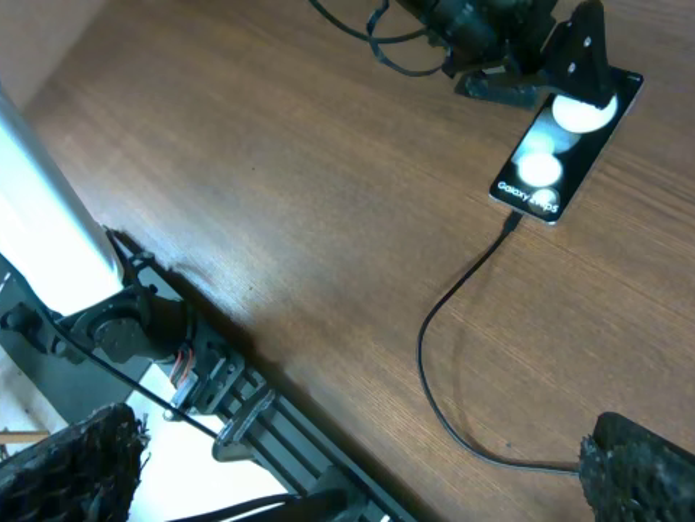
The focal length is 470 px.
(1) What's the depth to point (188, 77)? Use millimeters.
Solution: Approx. 663mm
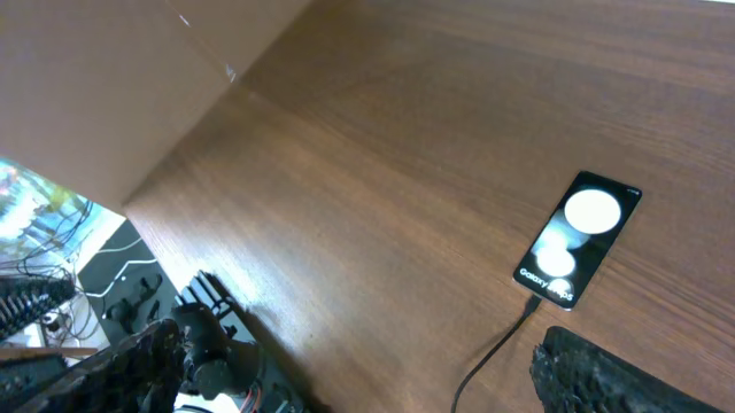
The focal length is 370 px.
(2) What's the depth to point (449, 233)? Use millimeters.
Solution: Approx. 492mm
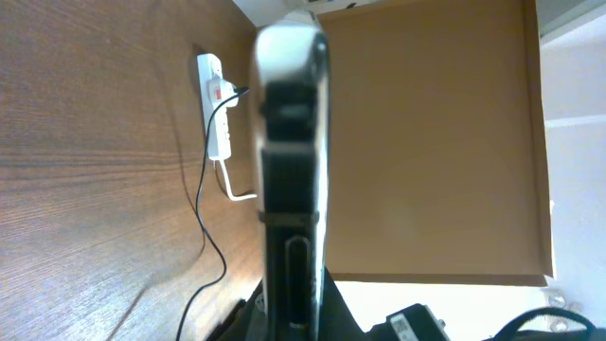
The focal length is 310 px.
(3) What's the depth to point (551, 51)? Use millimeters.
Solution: Approx. 1846mm
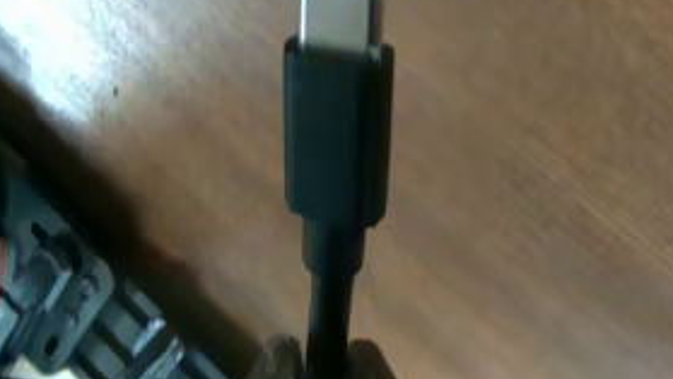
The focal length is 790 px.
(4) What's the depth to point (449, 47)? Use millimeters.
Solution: Approx. 313mm
